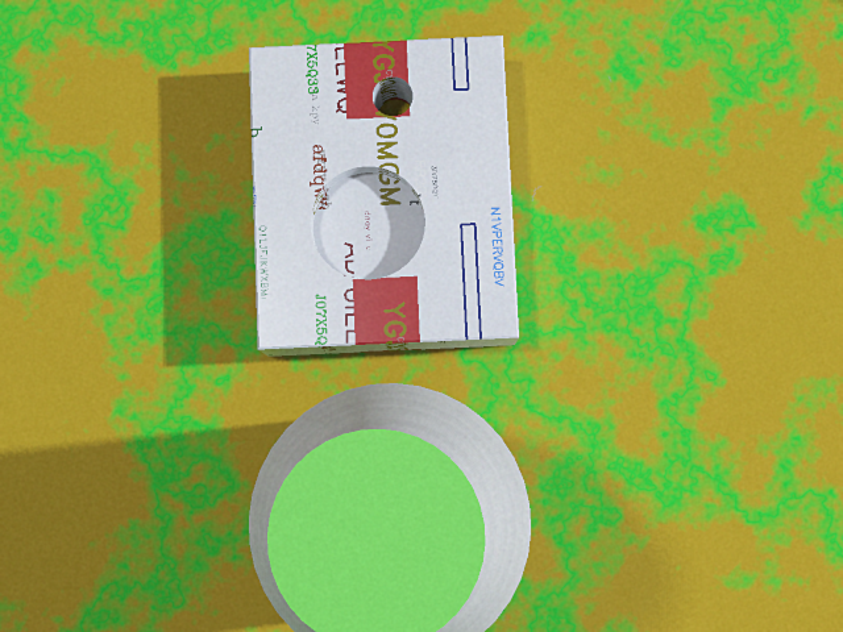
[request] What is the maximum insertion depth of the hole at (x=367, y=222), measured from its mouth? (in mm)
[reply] ~7 millimetres
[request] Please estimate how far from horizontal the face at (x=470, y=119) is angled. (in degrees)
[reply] ~0 deg
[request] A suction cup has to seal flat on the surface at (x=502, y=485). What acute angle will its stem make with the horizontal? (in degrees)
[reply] ~21 deg
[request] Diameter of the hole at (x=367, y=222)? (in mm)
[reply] ~28 millimetres
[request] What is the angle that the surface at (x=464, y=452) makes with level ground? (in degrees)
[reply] ~69 deg
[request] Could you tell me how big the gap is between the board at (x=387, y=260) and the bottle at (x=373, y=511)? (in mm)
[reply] ~15 millimetres
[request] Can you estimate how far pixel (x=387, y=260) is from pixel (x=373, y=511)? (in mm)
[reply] ~144 millimetres
